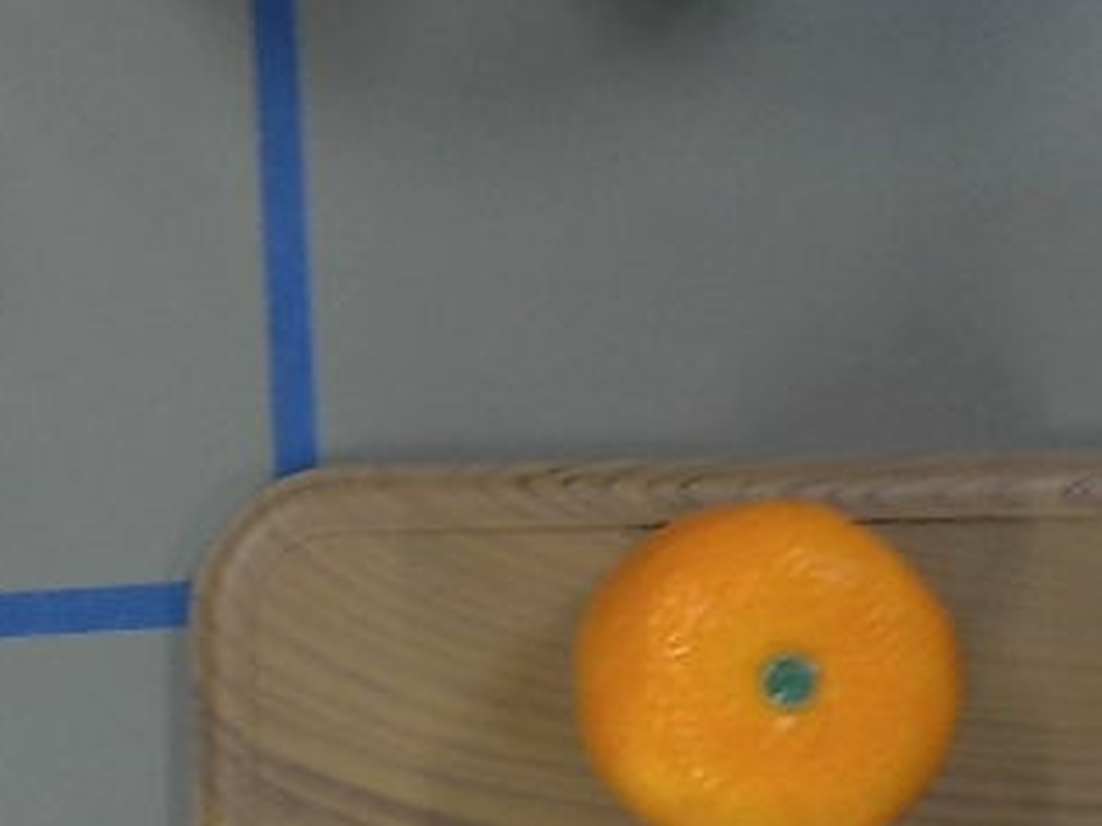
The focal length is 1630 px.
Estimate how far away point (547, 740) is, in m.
0.35
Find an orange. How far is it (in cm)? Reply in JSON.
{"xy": [764, 656], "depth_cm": 29.5}
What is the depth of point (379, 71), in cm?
36.4
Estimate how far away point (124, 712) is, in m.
0.36
